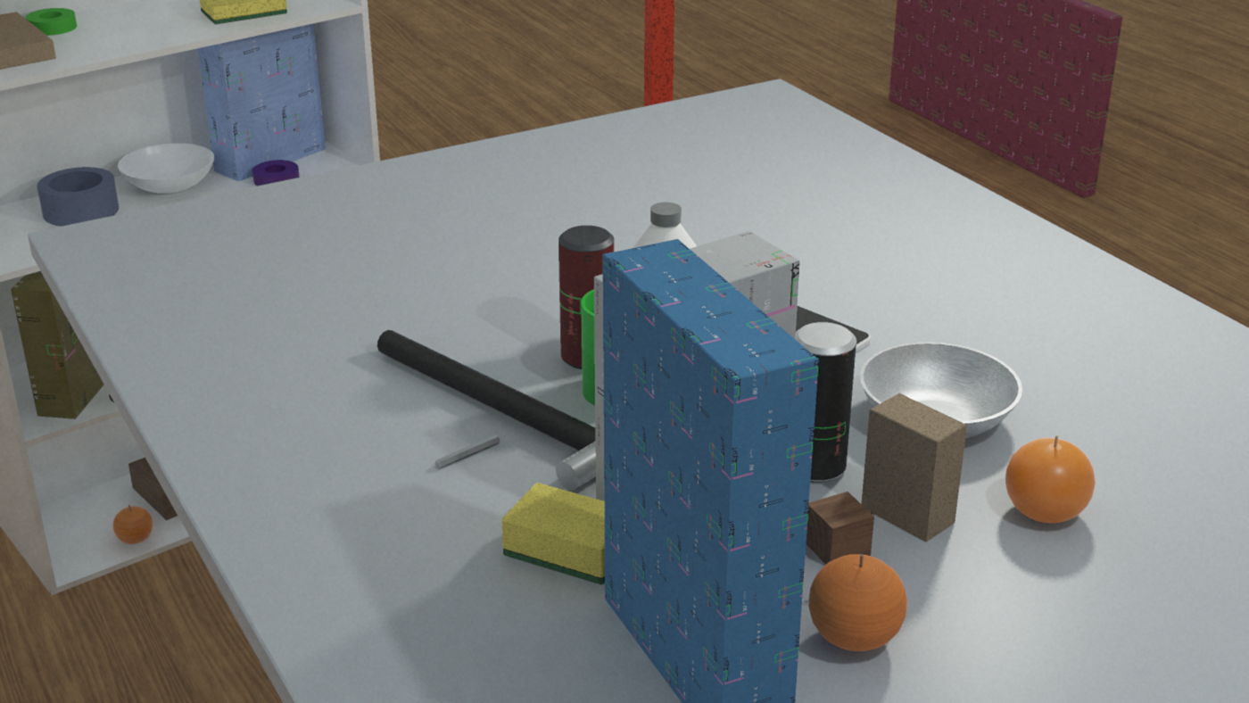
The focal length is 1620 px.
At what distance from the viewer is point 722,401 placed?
98.9 cm

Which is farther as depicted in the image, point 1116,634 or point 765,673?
point 1116,634

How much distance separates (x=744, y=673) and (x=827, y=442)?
13.24 inches

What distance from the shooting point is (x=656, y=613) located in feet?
3.831

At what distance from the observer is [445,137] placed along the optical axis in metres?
4.062

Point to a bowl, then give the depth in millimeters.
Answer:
(945, 382), 1528 millimeters

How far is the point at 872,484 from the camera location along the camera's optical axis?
1.351 m

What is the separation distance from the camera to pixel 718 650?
42.41 inches

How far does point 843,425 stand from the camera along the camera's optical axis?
1.380 m

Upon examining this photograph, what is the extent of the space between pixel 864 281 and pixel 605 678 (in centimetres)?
69.5

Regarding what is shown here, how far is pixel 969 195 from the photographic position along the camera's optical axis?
1935 mm

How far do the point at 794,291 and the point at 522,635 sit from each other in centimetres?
34.9

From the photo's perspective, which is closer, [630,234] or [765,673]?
[765,673]

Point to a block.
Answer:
(839, 527)

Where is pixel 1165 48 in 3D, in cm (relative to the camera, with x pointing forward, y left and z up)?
(465.6, -155.9, 87.3)

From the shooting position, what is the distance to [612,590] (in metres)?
1.242

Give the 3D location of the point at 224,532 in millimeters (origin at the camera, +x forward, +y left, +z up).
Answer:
(1341, 332, -150)

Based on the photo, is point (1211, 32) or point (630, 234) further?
point (1211, 32)

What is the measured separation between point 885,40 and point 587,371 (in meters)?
3.435
